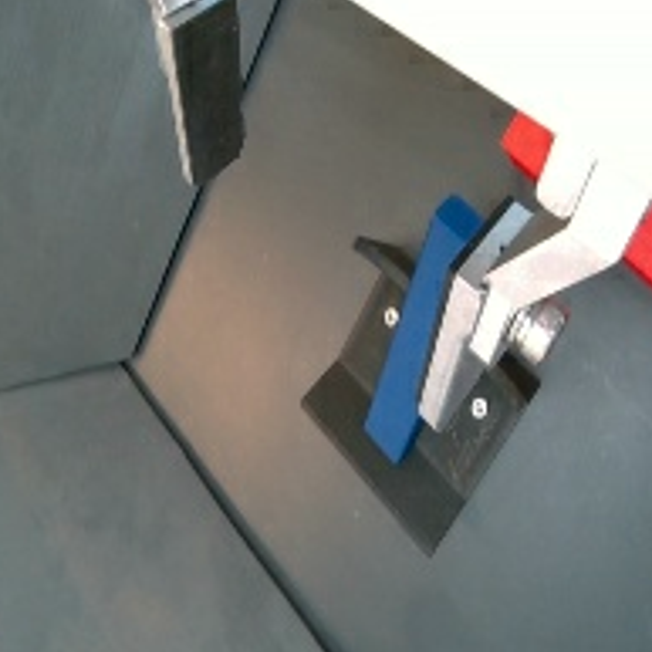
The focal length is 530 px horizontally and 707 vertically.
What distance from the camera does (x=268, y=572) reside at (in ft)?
1.454

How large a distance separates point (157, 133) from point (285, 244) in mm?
129

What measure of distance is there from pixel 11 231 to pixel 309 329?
0.876 feet

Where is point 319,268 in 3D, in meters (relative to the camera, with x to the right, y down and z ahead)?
(-0.006, -0.033, 0.415)

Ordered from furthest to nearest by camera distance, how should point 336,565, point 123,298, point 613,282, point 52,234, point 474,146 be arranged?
point 123,298, point 52,234, point 336,565, point 474,146, point 613,282

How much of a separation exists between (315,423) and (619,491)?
0.641 feet

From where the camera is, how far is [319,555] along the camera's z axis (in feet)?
1.382

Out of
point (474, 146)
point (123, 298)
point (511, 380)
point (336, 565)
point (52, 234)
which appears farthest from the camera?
point (123, 298)

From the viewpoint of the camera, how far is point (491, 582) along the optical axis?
14.27 inches

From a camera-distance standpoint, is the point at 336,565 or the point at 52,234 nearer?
the point at 336,565

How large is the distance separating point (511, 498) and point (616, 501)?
0.060 metres

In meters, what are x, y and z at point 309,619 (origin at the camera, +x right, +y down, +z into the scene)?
(-0.014, 0.183, 0.427)

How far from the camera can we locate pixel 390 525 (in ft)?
1.292

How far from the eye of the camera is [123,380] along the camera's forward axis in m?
0.502

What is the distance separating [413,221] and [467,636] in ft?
0.734

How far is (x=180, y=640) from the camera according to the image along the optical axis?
0.406m

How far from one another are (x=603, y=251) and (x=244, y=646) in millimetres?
387

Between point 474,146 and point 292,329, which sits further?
point 292,329

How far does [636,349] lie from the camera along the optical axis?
12.74 inches

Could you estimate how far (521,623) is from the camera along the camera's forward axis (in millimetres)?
354

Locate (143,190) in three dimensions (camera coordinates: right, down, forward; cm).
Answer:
(-15.7, -8.7, 44.8)

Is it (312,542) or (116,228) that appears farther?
(116,228)

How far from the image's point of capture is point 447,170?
14.59 inches
